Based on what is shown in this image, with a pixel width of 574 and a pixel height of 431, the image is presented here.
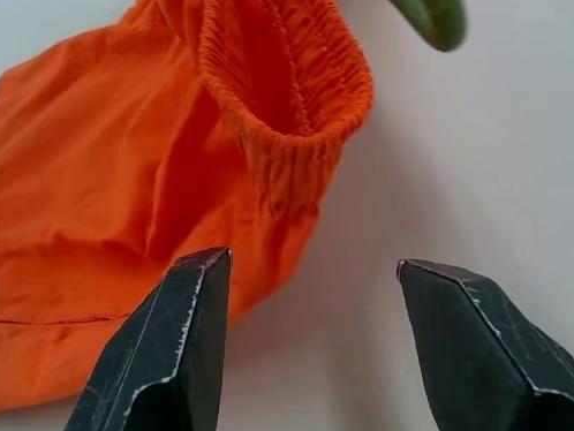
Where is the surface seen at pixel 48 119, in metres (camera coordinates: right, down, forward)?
(-0.151, -0.061, 0.289)

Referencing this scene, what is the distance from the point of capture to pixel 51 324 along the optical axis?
0.620 feet

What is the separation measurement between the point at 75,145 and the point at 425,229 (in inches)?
8.45

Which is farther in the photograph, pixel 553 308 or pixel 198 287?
pixel 553 308

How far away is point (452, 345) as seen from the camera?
76 millimetres

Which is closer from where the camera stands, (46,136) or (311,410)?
(311,410)

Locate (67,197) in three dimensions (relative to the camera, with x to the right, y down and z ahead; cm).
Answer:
(-11.9, -1.0, 24.5)

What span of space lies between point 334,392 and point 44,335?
12.7cm

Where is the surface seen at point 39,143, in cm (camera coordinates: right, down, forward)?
(-15.3, -4.5, 28.1)

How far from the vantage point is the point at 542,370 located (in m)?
0.06

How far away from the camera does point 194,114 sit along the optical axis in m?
0.21

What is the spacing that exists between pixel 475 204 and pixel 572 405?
12.2 centimetres

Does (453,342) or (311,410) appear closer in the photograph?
(453,342)

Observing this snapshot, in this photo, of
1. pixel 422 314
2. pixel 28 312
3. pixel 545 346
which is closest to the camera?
pixel 545 346

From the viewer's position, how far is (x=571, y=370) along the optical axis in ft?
0.20

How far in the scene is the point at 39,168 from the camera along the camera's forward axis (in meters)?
0.27

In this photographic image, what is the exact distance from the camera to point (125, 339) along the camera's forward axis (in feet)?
0.21

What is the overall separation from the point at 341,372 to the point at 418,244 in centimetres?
5.5

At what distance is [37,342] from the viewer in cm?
18.5

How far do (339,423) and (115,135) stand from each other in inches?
8.18

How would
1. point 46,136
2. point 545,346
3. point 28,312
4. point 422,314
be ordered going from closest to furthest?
1. point 545,346
2. point 422,314
3. point 28,312
4. point 46,136

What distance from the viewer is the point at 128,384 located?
0.06 m

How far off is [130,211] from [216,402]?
0.15 m
